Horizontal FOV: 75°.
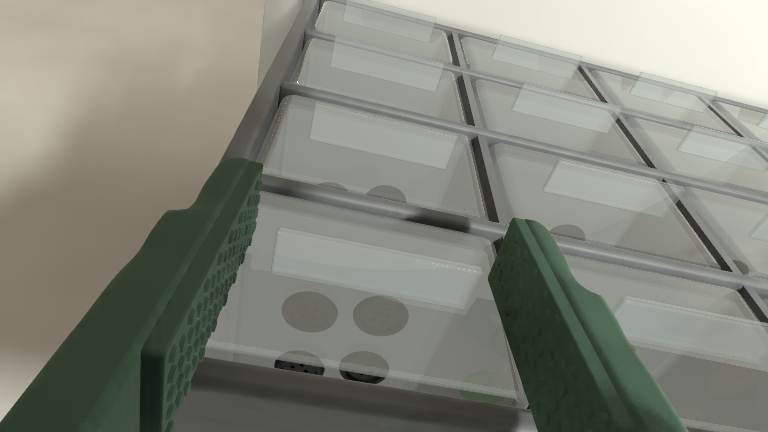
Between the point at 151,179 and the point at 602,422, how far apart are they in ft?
1.433

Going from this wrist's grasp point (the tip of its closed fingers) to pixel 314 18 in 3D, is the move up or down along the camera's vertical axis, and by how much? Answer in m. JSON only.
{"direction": "up", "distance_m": 0.129}

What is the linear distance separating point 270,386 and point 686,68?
0.385 metres

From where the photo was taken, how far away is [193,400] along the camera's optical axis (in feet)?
0.363

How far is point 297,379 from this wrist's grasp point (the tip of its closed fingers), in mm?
54

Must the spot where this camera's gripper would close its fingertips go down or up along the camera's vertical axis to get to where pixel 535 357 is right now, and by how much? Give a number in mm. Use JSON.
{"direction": "down", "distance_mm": 32}

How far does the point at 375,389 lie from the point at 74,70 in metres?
0.583

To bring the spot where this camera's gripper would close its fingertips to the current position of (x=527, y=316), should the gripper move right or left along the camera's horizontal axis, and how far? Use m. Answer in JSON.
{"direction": "right", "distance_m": 0.034}

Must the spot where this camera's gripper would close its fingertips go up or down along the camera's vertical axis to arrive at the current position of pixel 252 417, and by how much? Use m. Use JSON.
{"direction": "down", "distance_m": 0.047}

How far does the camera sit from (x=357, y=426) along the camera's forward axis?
0.116 m

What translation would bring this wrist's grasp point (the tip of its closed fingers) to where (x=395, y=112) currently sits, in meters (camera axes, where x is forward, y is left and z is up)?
(0.083, -0.006, 0.047)

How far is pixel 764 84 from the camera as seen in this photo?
37.3cm

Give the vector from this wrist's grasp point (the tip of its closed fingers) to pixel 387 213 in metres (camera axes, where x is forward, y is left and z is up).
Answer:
(0.026, -0.002, 0.000)

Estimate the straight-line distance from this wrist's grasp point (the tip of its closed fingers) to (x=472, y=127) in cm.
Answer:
10.6

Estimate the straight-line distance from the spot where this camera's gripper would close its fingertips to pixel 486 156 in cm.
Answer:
9.1

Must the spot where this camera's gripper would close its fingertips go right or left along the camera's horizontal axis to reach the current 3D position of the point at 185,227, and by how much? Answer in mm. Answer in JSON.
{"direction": "left", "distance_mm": 38}

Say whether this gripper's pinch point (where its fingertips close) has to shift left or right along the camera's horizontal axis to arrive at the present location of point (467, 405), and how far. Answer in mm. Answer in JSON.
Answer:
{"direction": "right", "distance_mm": 20}

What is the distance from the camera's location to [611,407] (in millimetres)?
82

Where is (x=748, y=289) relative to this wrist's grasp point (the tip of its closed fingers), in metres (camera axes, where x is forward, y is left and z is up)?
(0.043, -0.138, -0.028)

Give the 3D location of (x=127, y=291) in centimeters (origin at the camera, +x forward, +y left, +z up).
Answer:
(7.8, 4.0, -1.2)
